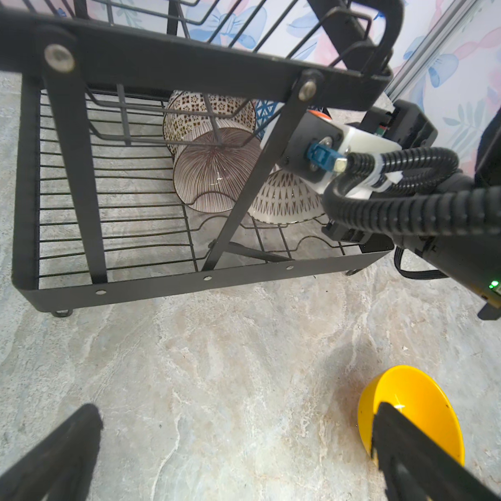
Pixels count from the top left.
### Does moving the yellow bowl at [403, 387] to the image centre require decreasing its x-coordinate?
yes

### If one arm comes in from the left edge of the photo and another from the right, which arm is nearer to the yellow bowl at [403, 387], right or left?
right

